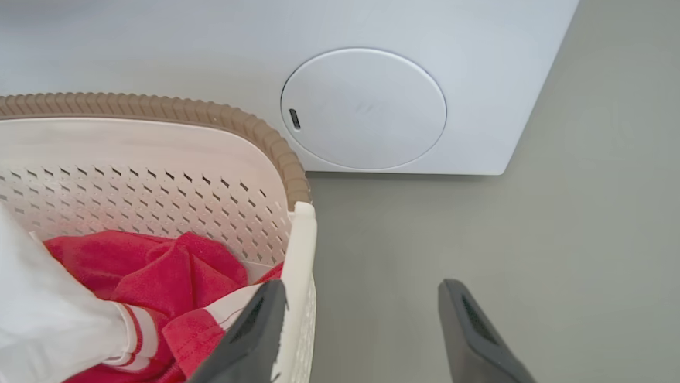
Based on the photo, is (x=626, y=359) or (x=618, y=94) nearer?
(x=626, y=359)

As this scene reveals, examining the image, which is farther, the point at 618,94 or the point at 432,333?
the point at 618,94

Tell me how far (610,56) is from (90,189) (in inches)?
19.84

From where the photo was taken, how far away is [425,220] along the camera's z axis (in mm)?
330

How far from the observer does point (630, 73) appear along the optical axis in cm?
40.3

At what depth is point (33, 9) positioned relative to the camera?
0.811 feet

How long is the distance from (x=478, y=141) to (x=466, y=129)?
0.02 m

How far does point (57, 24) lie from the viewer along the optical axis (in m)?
0.26

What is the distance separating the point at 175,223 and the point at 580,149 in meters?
0.36

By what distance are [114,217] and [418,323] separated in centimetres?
23.6

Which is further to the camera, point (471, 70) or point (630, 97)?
point (630, 97)

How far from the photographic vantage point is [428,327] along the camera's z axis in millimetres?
273

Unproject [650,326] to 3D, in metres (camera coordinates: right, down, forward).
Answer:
(0.232, 0.099, 0.254)

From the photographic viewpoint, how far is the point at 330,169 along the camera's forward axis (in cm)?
36.2

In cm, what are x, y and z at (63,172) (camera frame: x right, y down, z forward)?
(-17.9, -1.2, 25.3)

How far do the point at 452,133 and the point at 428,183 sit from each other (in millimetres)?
56

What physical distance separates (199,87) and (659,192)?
393 millimetres

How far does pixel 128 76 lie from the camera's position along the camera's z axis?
0.945ft

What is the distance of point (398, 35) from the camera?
9.73 inches

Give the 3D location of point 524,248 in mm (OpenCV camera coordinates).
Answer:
(155, 47, 306)

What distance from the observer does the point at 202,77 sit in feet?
0.93
